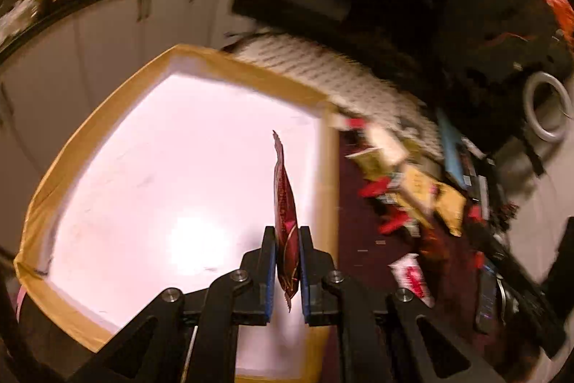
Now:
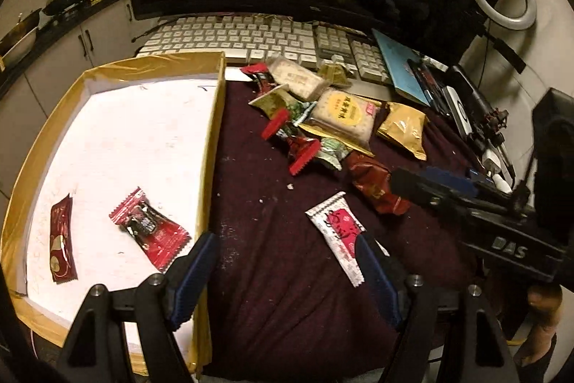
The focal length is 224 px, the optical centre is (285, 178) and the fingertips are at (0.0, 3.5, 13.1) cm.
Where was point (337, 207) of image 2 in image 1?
[410, 264]
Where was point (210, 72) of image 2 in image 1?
[309, 106]
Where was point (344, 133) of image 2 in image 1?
[417, 206]
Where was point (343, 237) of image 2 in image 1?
[412, 287]
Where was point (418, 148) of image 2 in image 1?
[457, 226]
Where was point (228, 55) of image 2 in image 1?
[332, 99]
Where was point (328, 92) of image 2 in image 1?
[408, 166]
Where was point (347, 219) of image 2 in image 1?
[416, 275]
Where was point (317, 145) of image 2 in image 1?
[406, 215]
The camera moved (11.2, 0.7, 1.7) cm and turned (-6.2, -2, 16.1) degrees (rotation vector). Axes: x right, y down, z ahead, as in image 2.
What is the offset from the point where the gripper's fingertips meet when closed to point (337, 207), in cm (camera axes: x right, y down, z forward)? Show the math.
Same point in image 1: (410, 264)
Lens distortion: too large to triangulate
Depth ≈ 17.9 cm
Right of the camera = (x - centre x) × depth / focal length = (337 - 285) × 17.9 / 224 = 4.2 cm
Down from the camera = (y - centre y) × depth / focal length = (207 - 178) × 17.9 / 224 = 2.3 cm
Offset = (right, down, depth) - fingertips = (4.2, 2.3, 17.9) - (0.0, 3.5, 13.1) = (4.2, -1.2, 4.8) cm
Would the fingertips close on that exact spot? no
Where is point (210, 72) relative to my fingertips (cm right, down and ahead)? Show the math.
Same point in image 1: (309, 106)
Lens distortion: too large to triangulate
Depth ≈ 25.6 cm
Right of the camera ≈ -9.7 cm
Down from the camera ≈ -13.8 cm
Offset = (right, down, depth) - fingertips = (-9.7, -13.8, 25.6) - (0.0, 3.5, 13.1) = (-9.7, -17.3, 12.5) cm
Would the fingertips close on that exact spot? no
